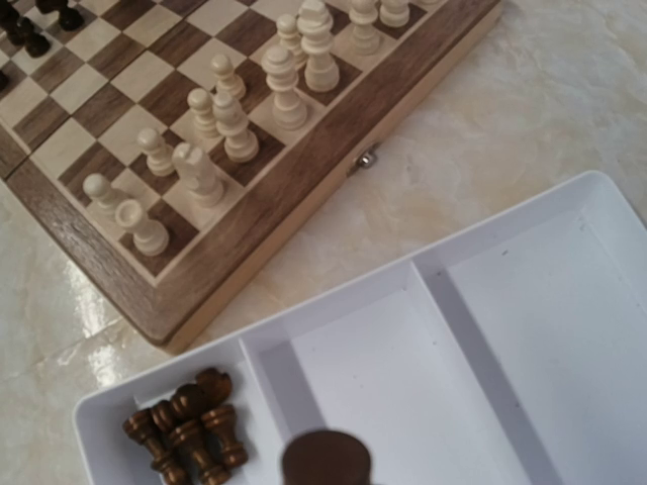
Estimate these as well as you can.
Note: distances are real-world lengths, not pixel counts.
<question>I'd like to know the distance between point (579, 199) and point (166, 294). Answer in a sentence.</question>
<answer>The segment joining point (579, 199) and point (166, 294) has a length of 8.1 in.</answer>
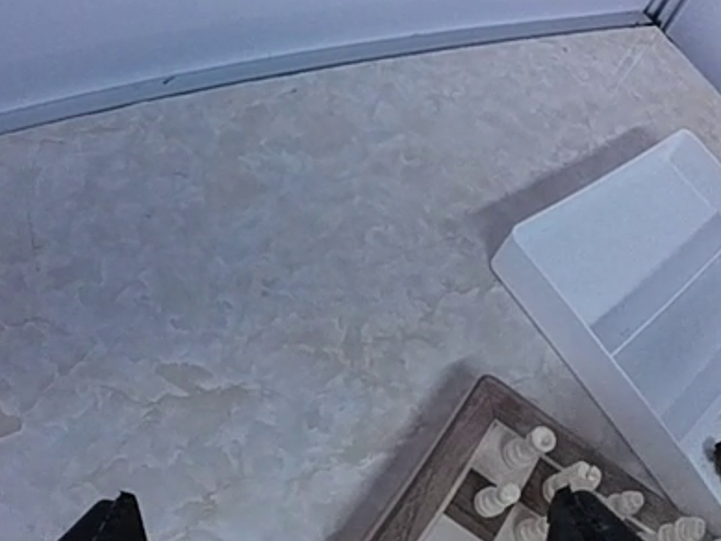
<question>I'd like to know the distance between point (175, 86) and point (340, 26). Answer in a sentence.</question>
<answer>The segment joining point (175, 86) and point (340, 26) has a length of 6.0 in.</answer>
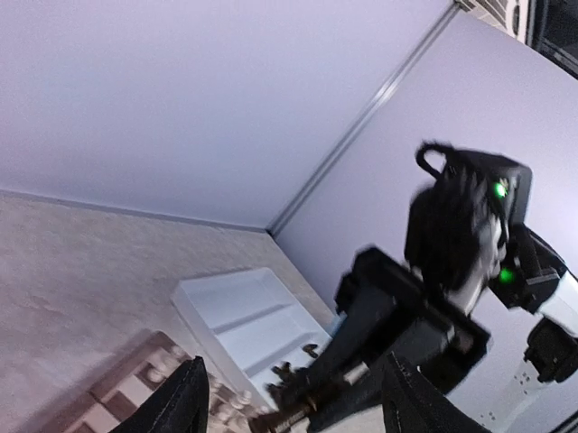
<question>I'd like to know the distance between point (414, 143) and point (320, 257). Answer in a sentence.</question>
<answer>The segment joining point (414, 143) and point (320, 257) has a length of 16.5 in.</answer>
